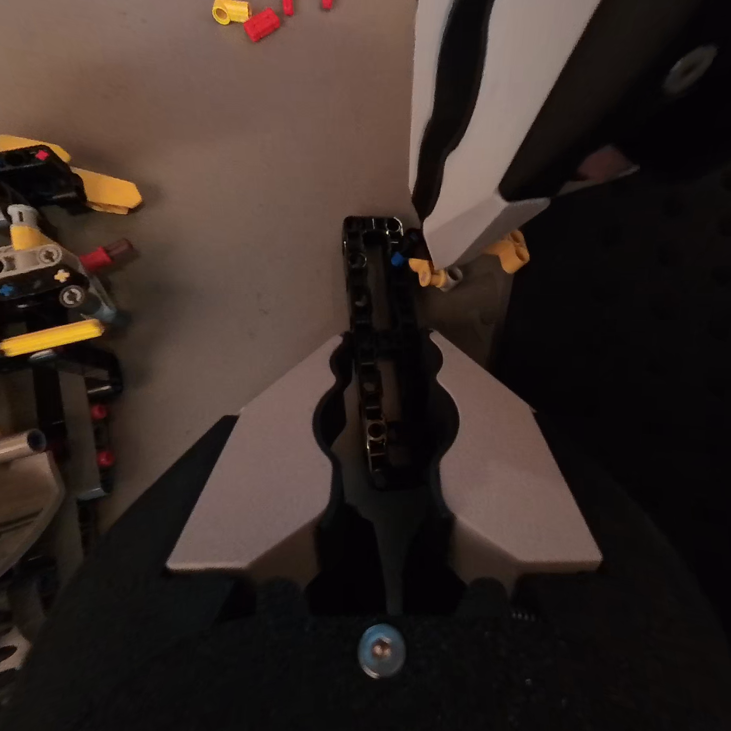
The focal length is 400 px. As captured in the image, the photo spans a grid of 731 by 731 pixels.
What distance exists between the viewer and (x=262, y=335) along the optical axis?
0.516 feet

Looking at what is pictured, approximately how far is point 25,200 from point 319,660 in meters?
0.179

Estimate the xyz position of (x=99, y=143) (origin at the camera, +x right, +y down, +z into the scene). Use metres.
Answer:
(-0.107, -0.090, 0.174)

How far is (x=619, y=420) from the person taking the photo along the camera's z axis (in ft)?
0.429

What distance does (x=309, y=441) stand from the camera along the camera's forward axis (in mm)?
87

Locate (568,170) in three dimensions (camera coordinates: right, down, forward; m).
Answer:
(0.039, -0.037, 0.074)

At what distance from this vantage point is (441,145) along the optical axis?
11.8 cm

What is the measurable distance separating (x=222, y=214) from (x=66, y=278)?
0.199 ft

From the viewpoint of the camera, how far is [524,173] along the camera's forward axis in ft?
0.245

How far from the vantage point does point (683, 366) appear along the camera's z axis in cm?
13.5

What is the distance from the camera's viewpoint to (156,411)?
0.494 feet

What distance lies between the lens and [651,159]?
7.5 cm

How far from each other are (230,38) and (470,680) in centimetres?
24.3

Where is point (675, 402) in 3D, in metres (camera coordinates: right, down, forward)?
(0.109, 0.013, 0.132)

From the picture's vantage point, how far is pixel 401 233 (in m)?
0.159

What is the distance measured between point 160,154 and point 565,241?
0.167 metres
